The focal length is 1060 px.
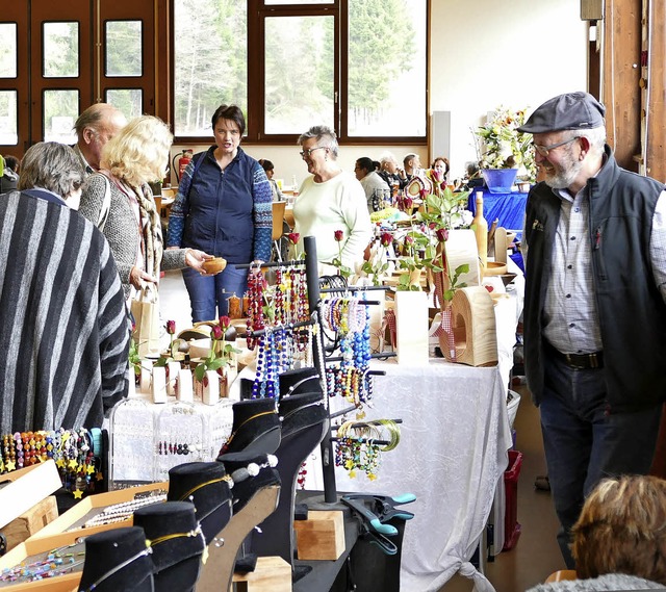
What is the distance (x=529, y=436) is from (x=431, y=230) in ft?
4.84

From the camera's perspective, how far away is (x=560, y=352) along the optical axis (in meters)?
2.97

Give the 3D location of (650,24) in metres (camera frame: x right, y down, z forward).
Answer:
(1.39, -1.19, 4.65)

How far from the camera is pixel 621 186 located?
2838 mm

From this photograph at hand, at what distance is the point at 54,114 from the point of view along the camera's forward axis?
680 inches

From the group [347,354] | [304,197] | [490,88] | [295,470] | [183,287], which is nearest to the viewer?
[295,470]

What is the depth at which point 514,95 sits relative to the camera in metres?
15.8

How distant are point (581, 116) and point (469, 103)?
1336 cm

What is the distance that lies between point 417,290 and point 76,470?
5.76 ft

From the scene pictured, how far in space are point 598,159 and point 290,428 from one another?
1.41m

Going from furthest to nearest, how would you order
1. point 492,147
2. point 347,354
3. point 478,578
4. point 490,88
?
1. point 490,88
2. point 492,147
3. point 478,578
4. point 347,354

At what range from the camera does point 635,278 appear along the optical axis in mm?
2803

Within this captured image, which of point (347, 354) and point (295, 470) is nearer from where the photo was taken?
point (295, 470)

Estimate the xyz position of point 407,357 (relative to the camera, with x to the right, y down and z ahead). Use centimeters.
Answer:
(24, 20, 346)

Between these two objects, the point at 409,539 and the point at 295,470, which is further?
the point at 409,539

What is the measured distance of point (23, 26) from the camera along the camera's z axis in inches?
672

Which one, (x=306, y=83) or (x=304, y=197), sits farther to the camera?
(x=306, y=83)

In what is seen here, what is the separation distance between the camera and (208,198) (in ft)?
17.5

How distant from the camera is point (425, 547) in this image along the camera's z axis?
350cm

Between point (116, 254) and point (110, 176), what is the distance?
281 mm

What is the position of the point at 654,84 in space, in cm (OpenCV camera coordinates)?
(142, -93, 471)

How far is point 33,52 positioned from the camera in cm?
1716

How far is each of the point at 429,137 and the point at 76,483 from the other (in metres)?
14.2
